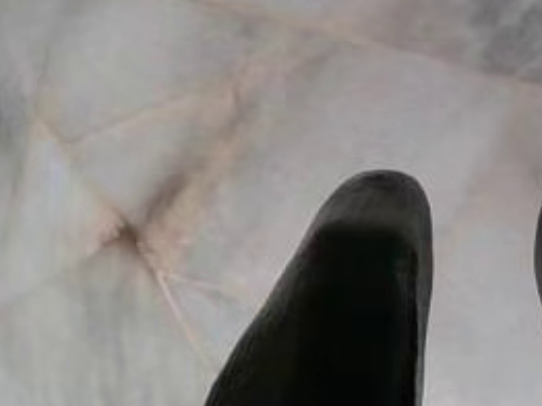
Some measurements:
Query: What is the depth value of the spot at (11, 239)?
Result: That's 0.854 metres.
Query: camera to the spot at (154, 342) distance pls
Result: That's 0.793 metres.
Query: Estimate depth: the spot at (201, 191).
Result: It's 0.763 metres away.
